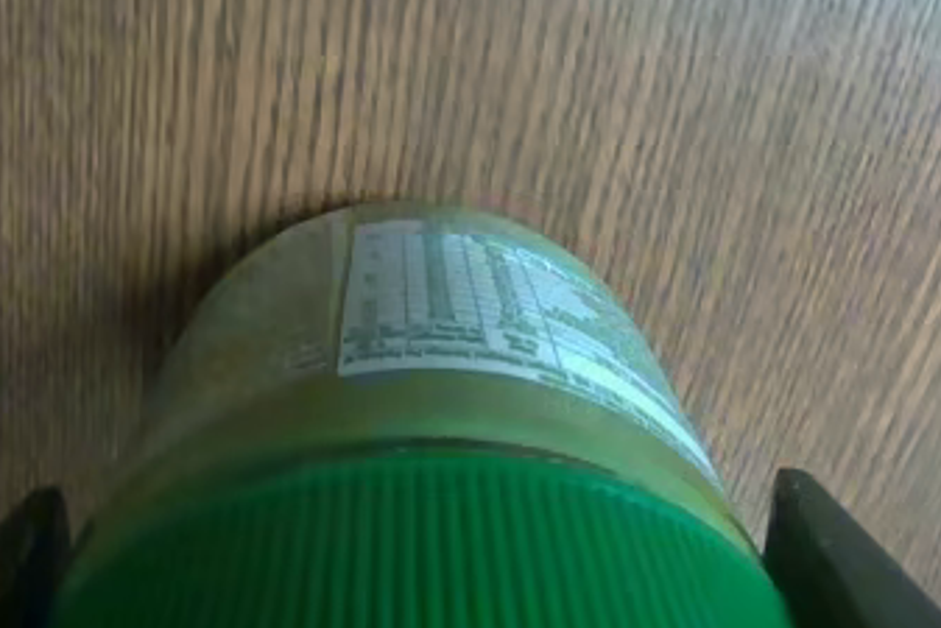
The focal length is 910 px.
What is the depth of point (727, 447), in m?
0.145
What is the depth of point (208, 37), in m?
0.112
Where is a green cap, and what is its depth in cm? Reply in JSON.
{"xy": [414, 573], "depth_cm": 5.8}
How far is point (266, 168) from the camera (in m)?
0.120
